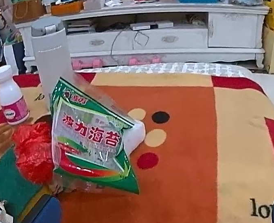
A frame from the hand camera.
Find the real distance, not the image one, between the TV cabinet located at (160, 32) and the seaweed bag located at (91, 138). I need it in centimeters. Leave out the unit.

159.6

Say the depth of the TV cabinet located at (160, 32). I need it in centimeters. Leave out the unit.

174.7

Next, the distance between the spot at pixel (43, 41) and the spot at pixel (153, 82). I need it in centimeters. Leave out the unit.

23.9

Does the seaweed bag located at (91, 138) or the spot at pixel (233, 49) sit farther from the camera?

spot at pixel (233, 49)

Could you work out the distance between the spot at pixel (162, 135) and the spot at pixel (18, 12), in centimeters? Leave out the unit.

190.1

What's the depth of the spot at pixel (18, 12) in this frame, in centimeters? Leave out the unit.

175.2

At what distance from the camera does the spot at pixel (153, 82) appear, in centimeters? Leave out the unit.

52.2

